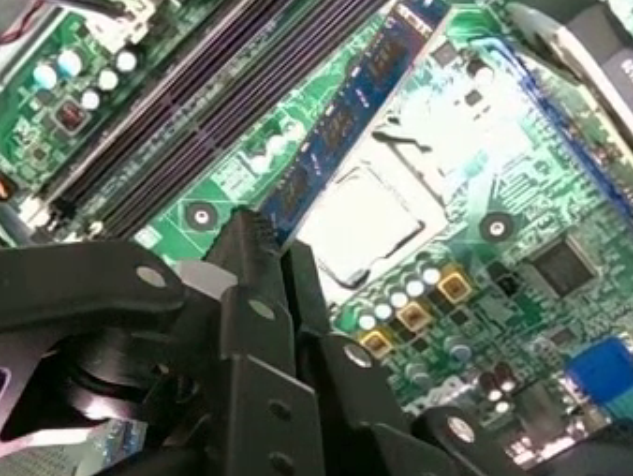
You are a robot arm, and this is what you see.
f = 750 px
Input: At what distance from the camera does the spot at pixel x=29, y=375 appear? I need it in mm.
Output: 98 mm
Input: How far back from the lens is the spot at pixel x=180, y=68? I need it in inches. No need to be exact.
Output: 10 in
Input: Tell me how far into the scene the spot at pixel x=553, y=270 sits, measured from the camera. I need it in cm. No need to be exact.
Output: 29 cm
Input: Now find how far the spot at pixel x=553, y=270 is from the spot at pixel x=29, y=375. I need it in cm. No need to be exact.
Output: 23 cm
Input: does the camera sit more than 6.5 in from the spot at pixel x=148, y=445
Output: no
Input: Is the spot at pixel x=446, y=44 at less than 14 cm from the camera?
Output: no
